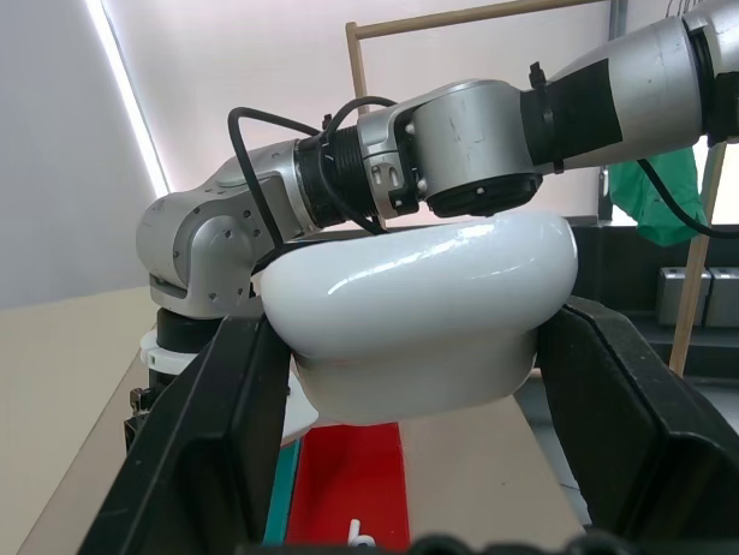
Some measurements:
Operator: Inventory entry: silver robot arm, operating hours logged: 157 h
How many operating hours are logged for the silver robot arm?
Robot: 157 h
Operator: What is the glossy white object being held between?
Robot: The two black gripper jaws.
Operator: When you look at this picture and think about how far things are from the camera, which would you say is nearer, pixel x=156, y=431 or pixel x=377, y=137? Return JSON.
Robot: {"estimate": "pixel x=156, y=431"}
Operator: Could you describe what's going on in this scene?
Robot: A black gripper is holding a glossy white rounded object up close to the camera. Behind it, a silver robot arm with black cables stretches across the view above a beige table with red and teal containers on it. A wooden frame and a green cloth-like item are visible in the background.
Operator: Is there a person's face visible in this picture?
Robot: No, there isn't.
